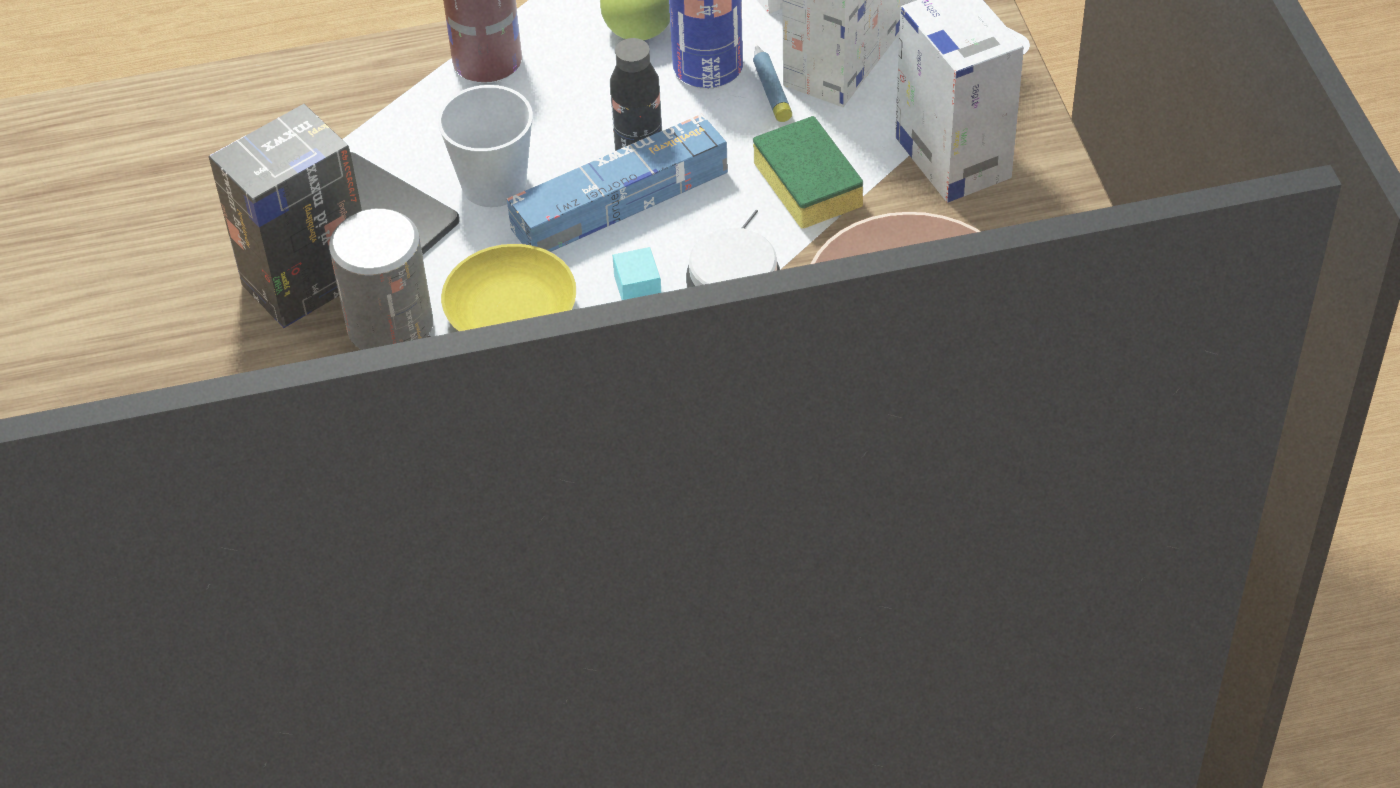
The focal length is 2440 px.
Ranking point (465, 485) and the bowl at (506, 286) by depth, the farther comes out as the bowl at (506, 286).
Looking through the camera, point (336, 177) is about 6.6 feet away.
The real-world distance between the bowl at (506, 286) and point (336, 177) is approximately 0.6 feet.
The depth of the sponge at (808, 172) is 7.0 feet.
